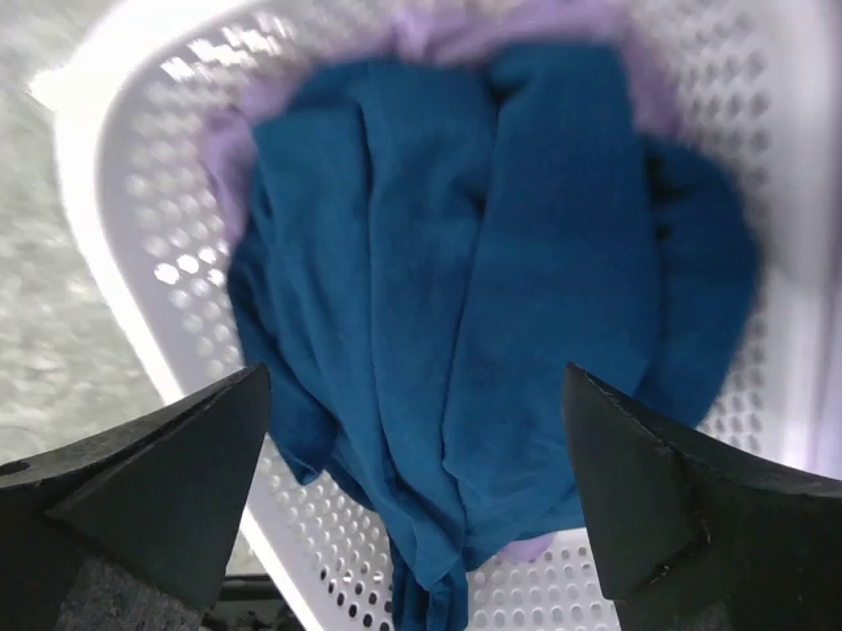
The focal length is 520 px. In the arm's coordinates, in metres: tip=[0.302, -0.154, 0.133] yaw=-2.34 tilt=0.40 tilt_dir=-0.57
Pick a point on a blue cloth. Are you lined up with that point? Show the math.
Blue cloth: at (463, 233)
Where the gripper would land: (429, 299)
Offset right in the picture ≈ 0.012 m
Offset up in the picture ≈ 0.024 m
Picture right, in the arm's axes = (cos(yaw), sin(yaw)) = (cos(-2.34), sin(-2.34)) = (-0.696, -0.718)
Picture up, in the arm's axes = (-sin(yaw), cos(yaw)) = (0.718, -0.696)
Move = offset right × picture right + offset up × picture up = 0.012 × (-0.696, -0.718) + 0.024 × (0.718, -0.696) = (0.009, -0.025) m
Goal = tip + move = (0.302, -0.154) + (0.009, -0.025) = (0.311, -0.179) m
Distance to move = √(0.009² + (-0.025)²) = 0.027 m
Lined up (within 0.02 m)? 0.027 ≥ 0.02, so no
